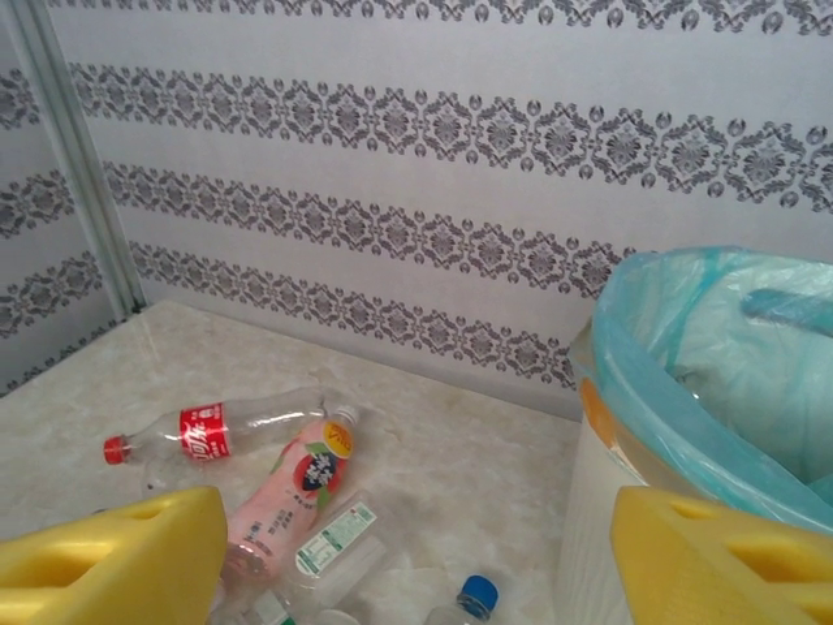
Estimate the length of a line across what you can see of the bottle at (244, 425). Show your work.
Actual size ≈ 24.1 cm
Opposite edges: (103, 450), (325, 411)
Apparent size = √((325 - 103)² + (450 - 411)²) = 225 px
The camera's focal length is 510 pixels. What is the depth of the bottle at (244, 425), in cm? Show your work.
Distance = focal length × actual size / apparent size = 510 × 24.1 / 225 = 54.6 cm
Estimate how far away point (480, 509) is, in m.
0.54
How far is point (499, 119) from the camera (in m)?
0.52
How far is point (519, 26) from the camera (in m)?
0.47
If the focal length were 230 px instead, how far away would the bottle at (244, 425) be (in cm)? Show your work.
Distance = focal length × actual size / apparent size = 230 × 24.1 / 225 = 24.6 cm
